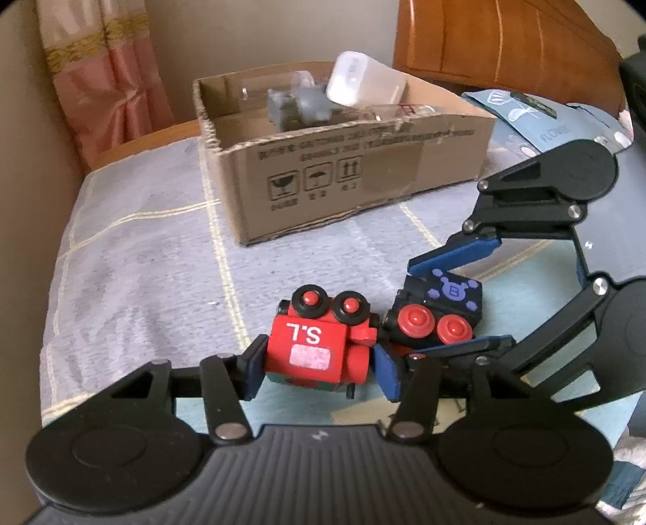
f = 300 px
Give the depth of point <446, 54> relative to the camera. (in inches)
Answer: Around 25.5 inches.
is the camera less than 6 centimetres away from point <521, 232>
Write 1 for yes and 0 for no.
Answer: 0
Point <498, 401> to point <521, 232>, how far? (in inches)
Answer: Around 3.9 inches.
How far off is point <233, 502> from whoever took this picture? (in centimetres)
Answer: Around 3.6 centimetres.
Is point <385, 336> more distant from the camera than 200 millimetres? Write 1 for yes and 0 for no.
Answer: 0
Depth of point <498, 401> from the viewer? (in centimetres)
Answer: Around 6.3 centimetres.
